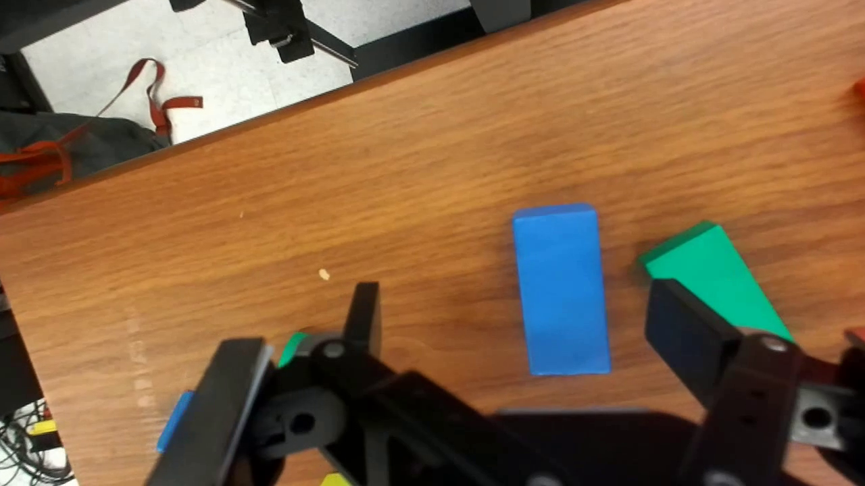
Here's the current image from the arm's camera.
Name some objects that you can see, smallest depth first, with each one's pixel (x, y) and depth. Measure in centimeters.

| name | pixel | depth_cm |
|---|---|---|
| blue rectangular block | [557, 248] | 16.8 |
| green block | [703, 258] | 17.6 |
| gray bag | [105, 143] | 102.6 |
| yellow block | [47, 426] | 125.8 |

